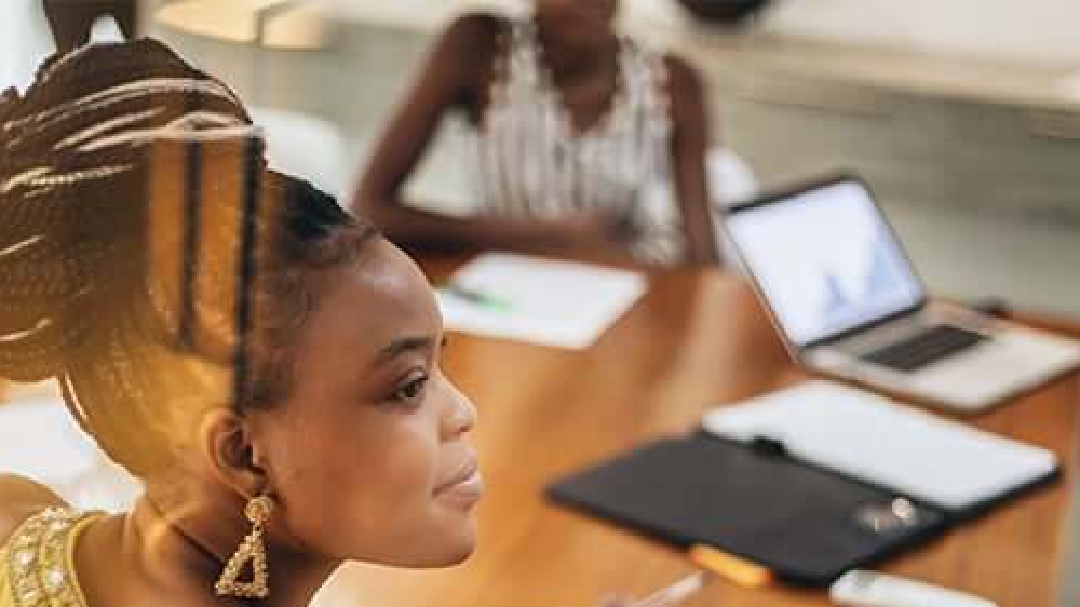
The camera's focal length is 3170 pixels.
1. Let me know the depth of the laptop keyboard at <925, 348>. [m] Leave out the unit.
3.51
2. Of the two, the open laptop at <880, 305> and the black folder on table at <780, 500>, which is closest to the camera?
black folder on table
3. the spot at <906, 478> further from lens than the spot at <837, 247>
no
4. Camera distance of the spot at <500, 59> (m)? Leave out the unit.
4.00
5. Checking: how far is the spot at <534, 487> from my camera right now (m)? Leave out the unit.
2.95
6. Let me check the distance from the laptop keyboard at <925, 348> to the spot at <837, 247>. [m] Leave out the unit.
0.17
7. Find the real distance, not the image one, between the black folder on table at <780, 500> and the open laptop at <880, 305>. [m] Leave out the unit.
0.67
